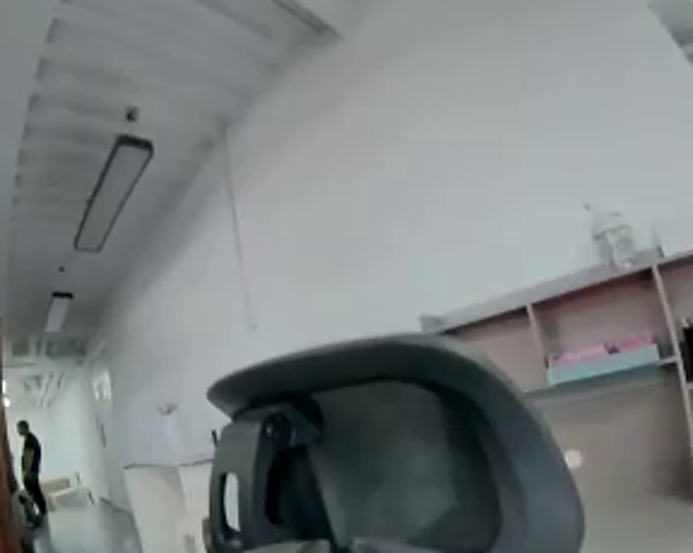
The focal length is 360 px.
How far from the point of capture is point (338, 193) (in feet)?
4.939

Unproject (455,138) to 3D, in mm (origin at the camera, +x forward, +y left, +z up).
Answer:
(1193, -355, 462)

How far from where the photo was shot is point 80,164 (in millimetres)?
2042

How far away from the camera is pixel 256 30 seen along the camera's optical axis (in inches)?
65.64

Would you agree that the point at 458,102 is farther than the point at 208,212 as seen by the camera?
No

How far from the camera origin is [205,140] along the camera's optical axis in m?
2.254

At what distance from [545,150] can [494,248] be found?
1.061 ft

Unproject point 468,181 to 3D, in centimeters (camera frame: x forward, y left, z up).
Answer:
(114.5, -37.8, 30.7)

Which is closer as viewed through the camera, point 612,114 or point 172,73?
point 612,114

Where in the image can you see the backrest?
[400,453]

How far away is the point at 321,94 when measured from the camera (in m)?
1.653

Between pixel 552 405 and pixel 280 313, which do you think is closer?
pixel 552 405

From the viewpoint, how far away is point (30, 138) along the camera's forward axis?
1.705m

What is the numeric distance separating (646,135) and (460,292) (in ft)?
2.243

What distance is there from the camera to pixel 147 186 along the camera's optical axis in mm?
2448

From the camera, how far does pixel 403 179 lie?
51.48 inches

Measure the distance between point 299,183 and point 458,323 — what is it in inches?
39.27

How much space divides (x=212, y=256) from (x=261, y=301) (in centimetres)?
57.5
